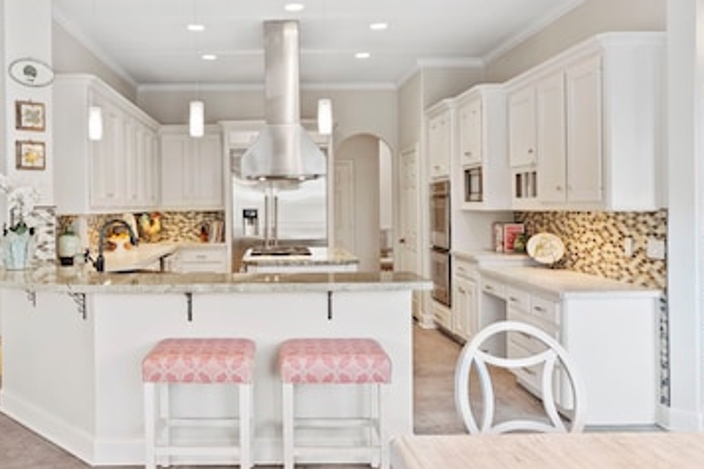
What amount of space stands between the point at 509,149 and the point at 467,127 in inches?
22.0

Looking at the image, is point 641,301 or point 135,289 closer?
point 135,289

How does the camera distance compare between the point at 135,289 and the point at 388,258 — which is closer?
the point at 135,289

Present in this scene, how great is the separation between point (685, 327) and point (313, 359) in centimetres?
239

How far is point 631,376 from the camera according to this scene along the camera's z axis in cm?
398

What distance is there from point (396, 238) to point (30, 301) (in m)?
5.46

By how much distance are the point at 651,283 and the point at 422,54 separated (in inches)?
143

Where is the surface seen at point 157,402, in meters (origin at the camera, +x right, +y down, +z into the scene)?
(-0.99, 0.85, 3.02)

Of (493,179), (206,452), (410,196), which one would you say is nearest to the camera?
(206,452)

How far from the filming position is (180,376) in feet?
8.97

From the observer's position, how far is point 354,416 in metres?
3.29

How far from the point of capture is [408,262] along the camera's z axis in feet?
26.1

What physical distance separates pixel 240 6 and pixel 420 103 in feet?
9.43

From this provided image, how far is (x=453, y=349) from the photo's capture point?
6052 millimetres

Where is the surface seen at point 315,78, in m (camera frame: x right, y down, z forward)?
(-0.48, -1.93, 7.64)

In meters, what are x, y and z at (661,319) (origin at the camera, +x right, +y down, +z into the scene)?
(1.84, 0.51, 4.00)

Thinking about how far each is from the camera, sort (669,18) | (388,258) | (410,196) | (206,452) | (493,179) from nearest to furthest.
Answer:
(206,452) → (669,18) → (493,179) → (410,196) → (388,258)

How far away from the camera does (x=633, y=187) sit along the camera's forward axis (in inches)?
160

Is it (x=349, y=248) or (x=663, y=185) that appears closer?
(x=663, y=185)

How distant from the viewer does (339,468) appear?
3.26m

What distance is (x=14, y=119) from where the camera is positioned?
380 centimetres

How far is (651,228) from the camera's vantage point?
416cm

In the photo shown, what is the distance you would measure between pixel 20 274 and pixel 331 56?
424cm
